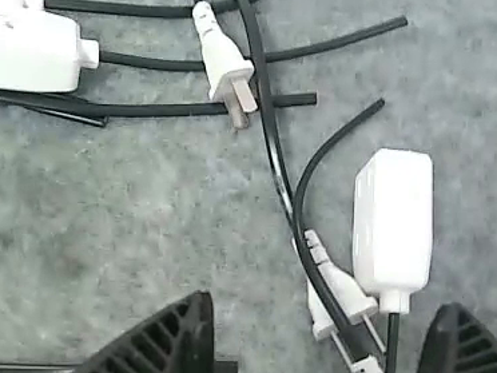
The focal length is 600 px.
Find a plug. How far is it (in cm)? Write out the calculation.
Pixel: (229, 66)
Endpoints: (204, 68), (248, 58)
Size in pixels = √((248 − 204)² + (68 − 58)²) = 45 px
True size ≈ 1.8 cm
Distance = focal length × true size ÷ size in pixels = 600 × 1.8 ÷ 45 = 24.0 cm
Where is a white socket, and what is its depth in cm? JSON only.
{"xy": [393, 219], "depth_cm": 19.8}
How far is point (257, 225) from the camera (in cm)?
22.5
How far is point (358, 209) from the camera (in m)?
0.221
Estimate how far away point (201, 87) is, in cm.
24.6
